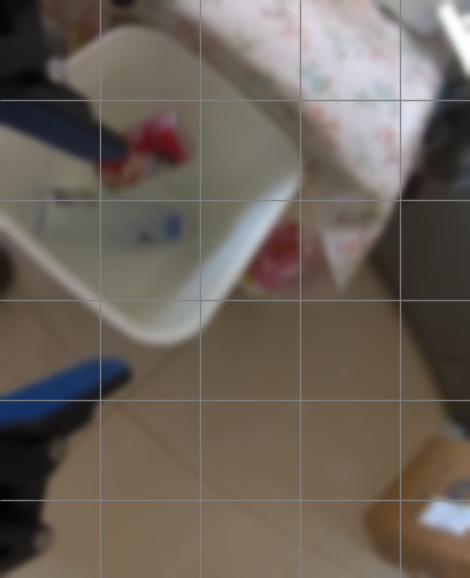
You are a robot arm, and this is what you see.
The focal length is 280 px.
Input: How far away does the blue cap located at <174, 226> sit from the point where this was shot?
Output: 15.5 inches
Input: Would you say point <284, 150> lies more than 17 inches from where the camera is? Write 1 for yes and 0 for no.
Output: 0
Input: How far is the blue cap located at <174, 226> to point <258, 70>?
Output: 9.0 inches
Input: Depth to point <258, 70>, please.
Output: 8.2 inches
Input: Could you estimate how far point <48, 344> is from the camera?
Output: 15.7 inches
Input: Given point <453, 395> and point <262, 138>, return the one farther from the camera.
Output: point <453, 395>
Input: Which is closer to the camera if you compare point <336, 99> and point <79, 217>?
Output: point <336, 99>
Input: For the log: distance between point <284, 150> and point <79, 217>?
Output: 8.9 inches
